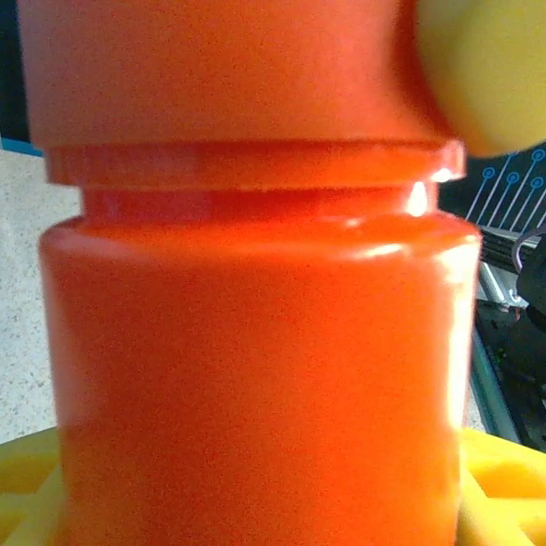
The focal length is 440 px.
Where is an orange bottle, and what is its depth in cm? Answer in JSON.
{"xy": [259, 278], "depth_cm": 4.3}
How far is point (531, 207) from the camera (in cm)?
66.3
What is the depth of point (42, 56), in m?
0.047
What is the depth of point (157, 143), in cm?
4.4
